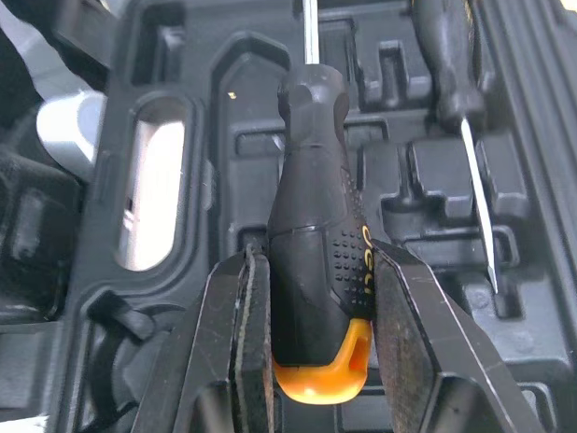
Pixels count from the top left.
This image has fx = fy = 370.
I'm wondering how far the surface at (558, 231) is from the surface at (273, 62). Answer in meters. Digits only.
0.147
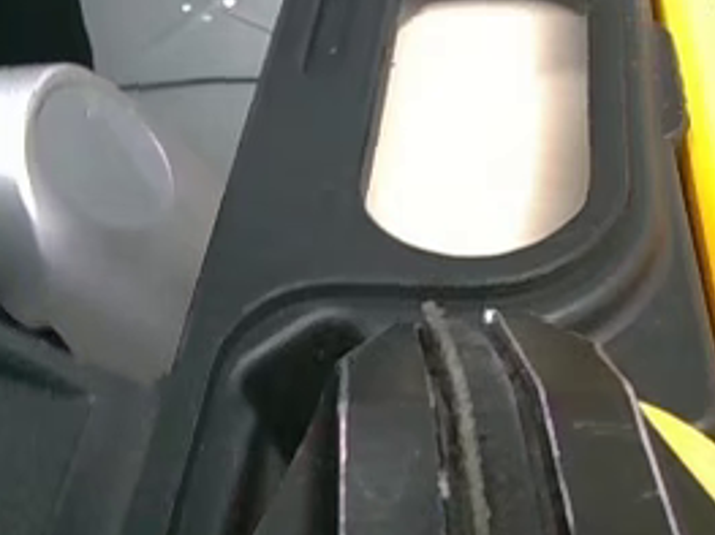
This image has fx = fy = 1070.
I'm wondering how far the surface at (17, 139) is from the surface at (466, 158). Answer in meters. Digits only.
0.208
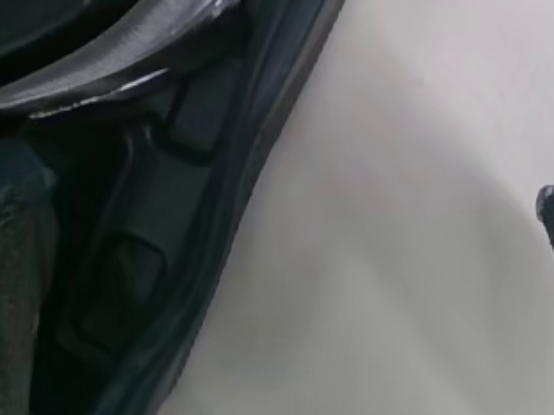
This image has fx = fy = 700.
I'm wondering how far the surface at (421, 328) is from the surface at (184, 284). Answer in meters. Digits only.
0.043
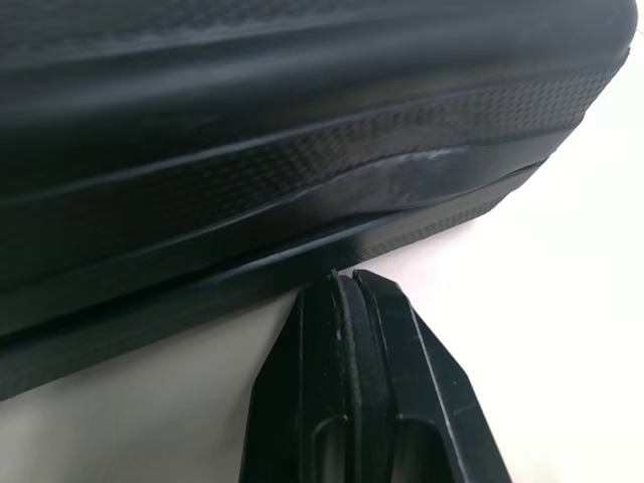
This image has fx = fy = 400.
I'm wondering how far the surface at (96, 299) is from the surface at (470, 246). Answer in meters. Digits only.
0.090
